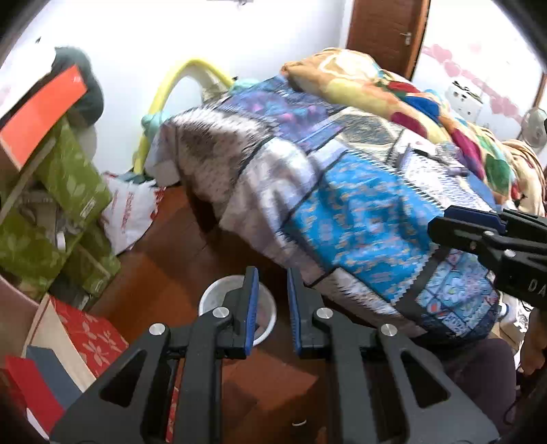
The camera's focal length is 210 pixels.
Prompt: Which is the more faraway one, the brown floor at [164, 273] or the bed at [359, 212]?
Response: The brown floor.

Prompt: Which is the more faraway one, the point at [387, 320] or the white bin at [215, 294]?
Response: The white bin at [215, 294].

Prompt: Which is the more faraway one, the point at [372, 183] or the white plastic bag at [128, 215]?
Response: The white plastic bag at [128, 215].

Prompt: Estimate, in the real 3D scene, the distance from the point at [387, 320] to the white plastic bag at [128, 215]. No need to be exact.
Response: 879 mm.

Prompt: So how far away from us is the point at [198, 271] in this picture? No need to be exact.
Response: 698 mm.

